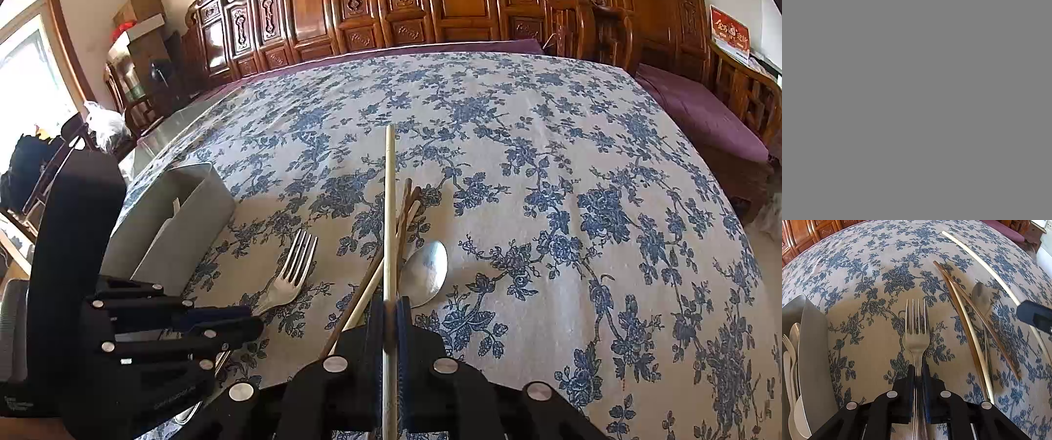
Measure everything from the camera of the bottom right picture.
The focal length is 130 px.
- depth from camera for the grey tray at (812, 344)
- 109 millimeters
- Estimate how far from the lens the fork at (917, 342) is.
- 138 millimeters
- Find the distance between the grey tray at (812, 344) and pixel (959, 262).
- 254 millimeters
- how far past pixel (961, 406) is pixel (930, 265), depth-wise
- 137 millimeters
- Could you estimate how much farther pixel (959, 262) is from the camera than pixel (868, 318)?
- 49 millimeters
- Work out whether pixel (864, 280) or pixel (842, 380) is the more distant one.
- Pixel (864, 280)
